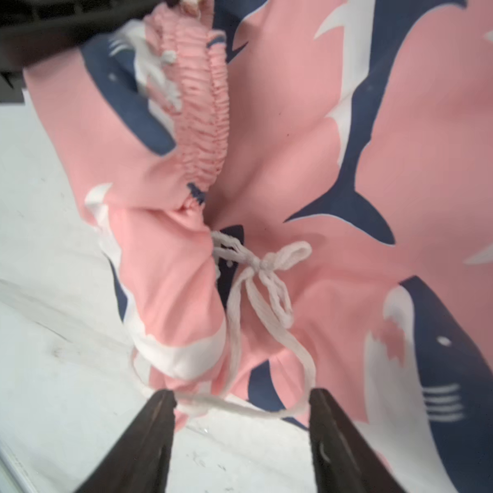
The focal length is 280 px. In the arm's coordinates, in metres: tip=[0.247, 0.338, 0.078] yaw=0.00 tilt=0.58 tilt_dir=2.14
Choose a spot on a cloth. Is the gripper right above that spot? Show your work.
Cloth: pixel (433, 142)
Where the gripper would land: (277, 355)
Error right in the picture ≈ 0.070 m
Error up in the picture ≈ 0.095 m
Picture right, in the arm's axes = (cos(yaw), sin(yaw)) = (cos(0.00), sin(0.00)) = (1.000, 0.000)
Picture up, in the arm's axes = (-sin(yaw), cos(yaw)) = (0.000, 1.000)
Move = error right * picture right + error up * picture up = 0.070 * (1.000, 0.000) + 0.095 * (0.000, 1.000) = (0.070, 0.095) m
Target = tip + move = (0.247, 0.338) + (0.070, 0.095) = (0.317, 0.433) m
Length of the move = sqrt(0.070^2 + 0.095^2) = 0.118 m
Lined up (within 0.02 m)? 0.118 >= 0.02, so no
